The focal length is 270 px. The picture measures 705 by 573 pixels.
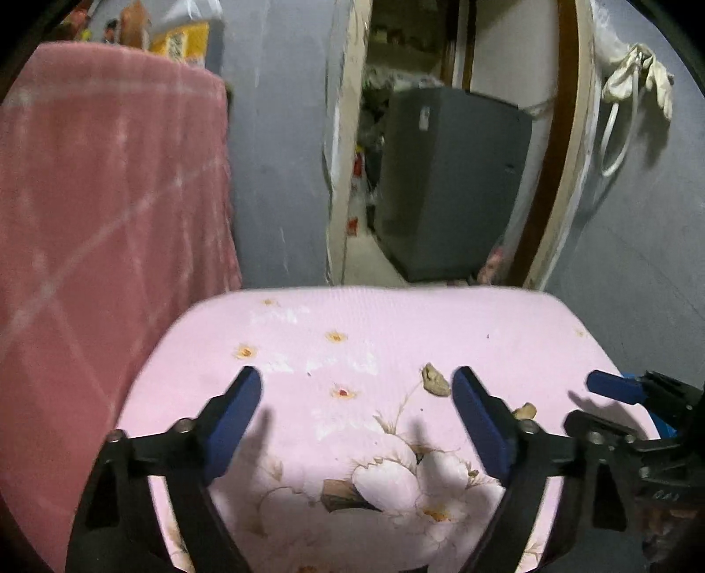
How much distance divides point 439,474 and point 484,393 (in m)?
0.078

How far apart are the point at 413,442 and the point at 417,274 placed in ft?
3.529

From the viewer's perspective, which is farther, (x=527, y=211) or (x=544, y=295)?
(x=527, y=211)

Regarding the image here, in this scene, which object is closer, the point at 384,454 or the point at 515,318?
the point at 384,454

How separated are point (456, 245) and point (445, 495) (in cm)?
111.9

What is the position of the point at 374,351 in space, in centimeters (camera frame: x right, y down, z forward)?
(1.5, 4.1, 20.0)

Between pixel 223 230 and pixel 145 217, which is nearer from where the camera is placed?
pixel 145 217

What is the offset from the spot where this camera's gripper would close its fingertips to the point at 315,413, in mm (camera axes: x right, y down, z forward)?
(-23, 35, 21)

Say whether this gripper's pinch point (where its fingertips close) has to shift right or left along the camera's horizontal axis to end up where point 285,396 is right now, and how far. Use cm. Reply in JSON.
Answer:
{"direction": "left", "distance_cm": 4.2}

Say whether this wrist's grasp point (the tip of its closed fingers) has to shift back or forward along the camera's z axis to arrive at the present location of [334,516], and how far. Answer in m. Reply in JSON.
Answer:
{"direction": "back", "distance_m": 0.031}

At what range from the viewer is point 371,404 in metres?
0.164

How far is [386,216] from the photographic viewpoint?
132.3 centimetres

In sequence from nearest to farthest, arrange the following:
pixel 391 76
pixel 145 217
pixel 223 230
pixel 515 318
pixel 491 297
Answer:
pixel 145 217 < pixel 515 318 < pixel 491 297 < pixel 223 230 < pixel 391 76

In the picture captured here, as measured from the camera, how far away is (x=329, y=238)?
60.2 cm

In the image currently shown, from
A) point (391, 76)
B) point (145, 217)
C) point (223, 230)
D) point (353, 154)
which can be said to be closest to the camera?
point (145, 217)

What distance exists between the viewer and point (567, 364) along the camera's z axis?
0.195m

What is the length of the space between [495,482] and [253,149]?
0.585m

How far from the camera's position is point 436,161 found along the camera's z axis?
0.854m

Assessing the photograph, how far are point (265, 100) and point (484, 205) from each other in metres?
0.944

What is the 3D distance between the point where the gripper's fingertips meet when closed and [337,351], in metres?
0.064

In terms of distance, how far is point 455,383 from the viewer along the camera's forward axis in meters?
0.104

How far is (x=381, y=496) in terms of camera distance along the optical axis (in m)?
0.112

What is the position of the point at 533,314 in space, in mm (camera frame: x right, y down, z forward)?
(202, 19, 256)

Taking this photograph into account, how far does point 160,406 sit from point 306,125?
0.507 m

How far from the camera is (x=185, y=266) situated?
27.8 cm

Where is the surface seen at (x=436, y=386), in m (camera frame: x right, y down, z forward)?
(0.059, 0.063, 0.179)

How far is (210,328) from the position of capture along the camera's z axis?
19.3cm
